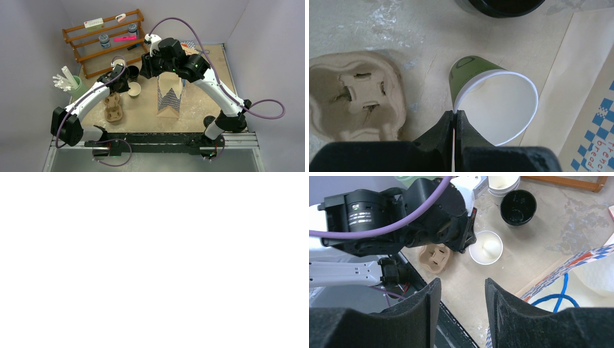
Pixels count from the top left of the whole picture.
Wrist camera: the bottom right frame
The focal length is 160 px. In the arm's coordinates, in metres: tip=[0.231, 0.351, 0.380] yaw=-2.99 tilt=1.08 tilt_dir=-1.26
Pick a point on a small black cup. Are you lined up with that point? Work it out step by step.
Small black cup: pixel (518, 206)
Where the gripper would land if it went straight down: (497, 286)
Offset right in the image ≈ 0.075 m
Offset up in the image ≈ 0.233 m
Image right, in the arm's axes = (cos(yaw), sin(yaw)) = (cos(-2.99), sin(-2.99)) = (-0.989, -0.151)
Image up, in the arm's axes = (-sin(yaw), cos(yaw)) = (0.151, -0.989)
Move = offset right × image right + offset up × image up = 0.075 × (-0.989, -0.151) + 0.233 × (0.151, -0.989) = (-0.039, -0.242) m
Goal = tip + move = (0.231, 0.351) + (-0.039, -0.242) = (0.192, 0.109) m
Distance to move = √((-0.039)² + (-0.242)²) = 0.245 m
Lined up (within 0.02 m)? 0.245 ≥ 0.02, so no
